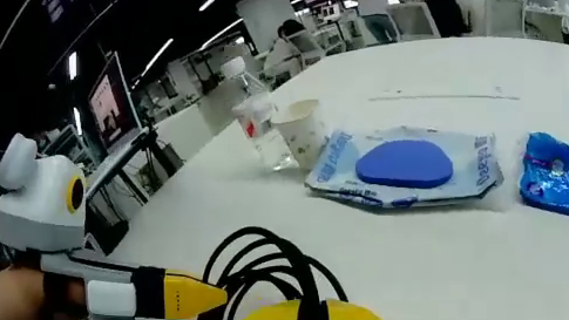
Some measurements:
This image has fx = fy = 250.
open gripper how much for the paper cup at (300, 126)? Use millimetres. Around 54mm across.
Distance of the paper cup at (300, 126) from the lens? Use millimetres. Roughly 291mm.
